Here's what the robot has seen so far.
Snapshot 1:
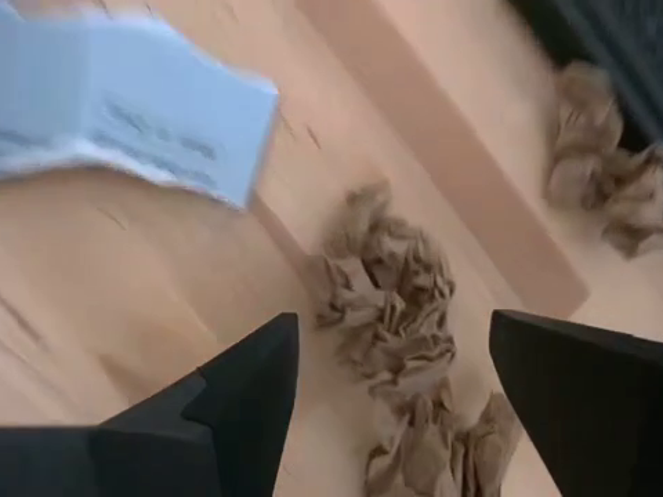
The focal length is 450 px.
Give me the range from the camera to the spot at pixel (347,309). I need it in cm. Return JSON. {"estimate_cm": 16.1}
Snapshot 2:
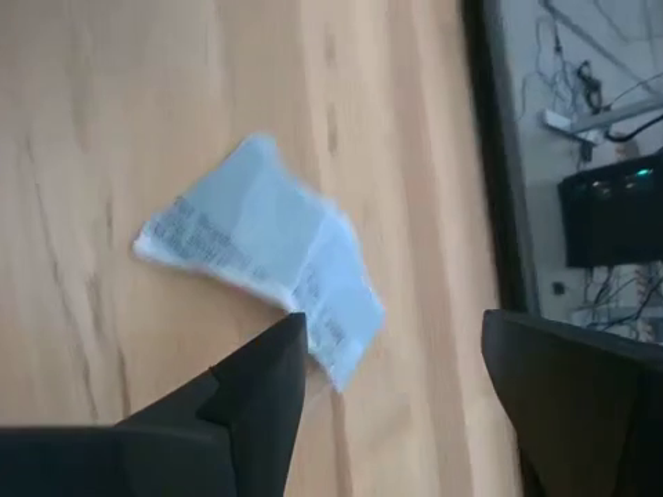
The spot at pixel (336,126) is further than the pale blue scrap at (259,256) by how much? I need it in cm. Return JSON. {"estimate_cm": 4.6}
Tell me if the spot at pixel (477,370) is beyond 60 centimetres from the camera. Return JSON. {"estimate": false}
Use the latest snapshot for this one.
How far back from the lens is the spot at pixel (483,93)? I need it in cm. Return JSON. {"estimate_cm": 29.6}
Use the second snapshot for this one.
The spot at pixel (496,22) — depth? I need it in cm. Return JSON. {"estimate_cm": 29.9}
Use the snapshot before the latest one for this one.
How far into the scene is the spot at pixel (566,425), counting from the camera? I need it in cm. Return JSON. {"estimate_cm": 7.0}
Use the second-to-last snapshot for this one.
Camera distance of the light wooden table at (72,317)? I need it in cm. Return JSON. {"estimate_cm": 15.2}
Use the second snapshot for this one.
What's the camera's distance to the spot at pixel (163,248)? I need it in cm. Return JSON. {"estimate_cm": 15.4}
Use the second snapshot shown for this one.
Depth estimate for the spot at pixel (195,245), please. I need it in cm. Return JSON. {"estimate_cm": 15.9}
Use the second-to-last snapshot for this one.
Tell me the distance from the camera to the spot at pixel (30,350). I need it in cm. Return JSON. {"estimate_cm": 14.9}
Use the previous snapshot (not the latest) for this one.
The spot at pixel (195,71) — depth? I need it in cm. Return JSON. {"estimate_cm": 16.0}
